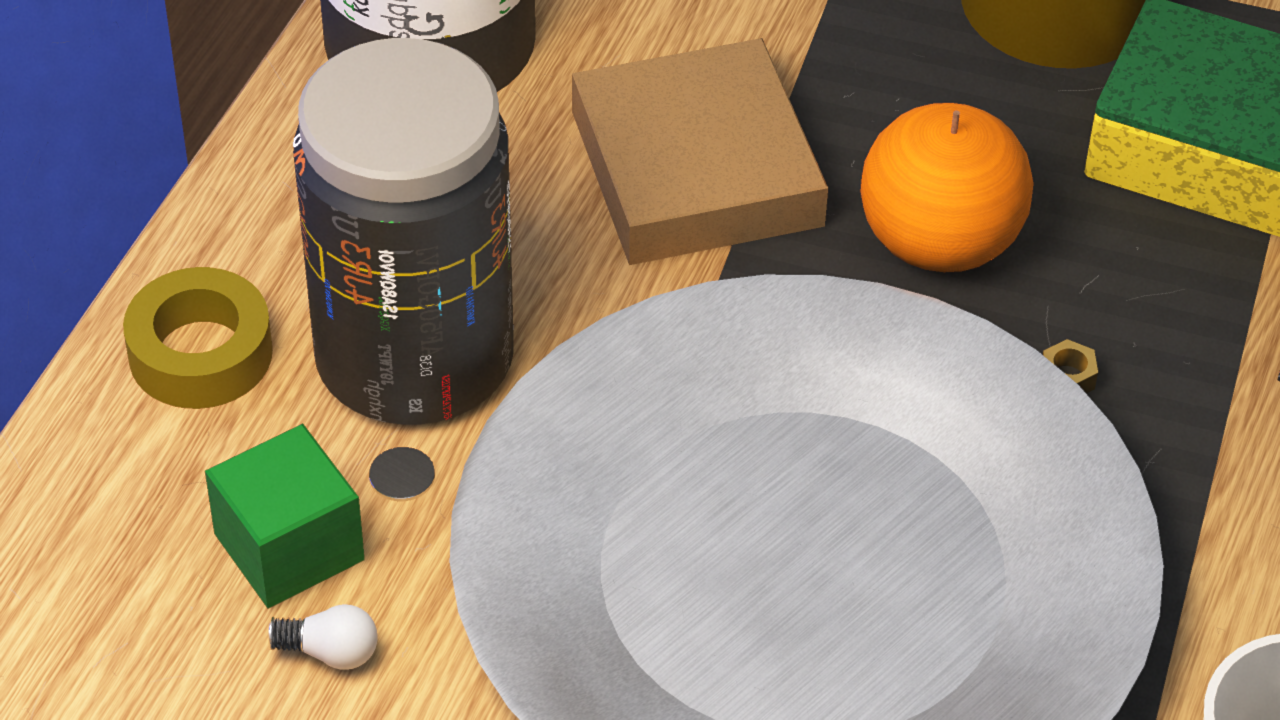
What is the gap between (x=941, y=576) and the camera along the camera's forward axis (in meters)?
1.097

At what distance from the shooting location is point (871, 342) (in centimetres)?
115.5

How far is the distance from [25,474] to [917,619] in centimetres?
33.0

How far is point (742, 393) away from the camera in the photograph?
114.7 cm

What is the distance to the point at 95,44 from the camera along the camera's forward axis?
155.5cm

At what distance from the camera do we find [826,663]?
1072mm

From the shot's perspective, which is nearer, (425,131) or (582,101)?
(425,131)

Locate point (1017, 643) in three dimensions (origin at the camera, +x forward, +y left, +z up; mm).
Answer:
(1075, -132, -99)

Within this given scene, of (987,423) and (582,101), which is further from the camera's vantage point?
(582,101)

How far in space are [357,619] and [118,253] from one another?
0.644 metres

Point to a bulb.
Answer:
[328,636]

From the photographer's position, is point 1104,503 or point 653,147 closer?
point 1104,503

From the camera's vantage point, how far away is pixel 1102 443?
3.664 feet

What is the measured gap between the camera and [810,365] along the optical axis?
1.152m

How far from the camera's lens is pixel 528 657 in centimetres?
105.7

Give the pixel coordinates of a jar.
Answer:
[406, 229]

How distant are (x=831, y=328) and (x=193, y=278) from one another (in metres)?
0.242

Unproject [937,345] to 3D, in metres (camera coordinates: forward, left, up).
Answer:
(1.151, -0.111, 0.005)

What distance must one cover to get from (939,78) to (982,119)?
0.330 ft
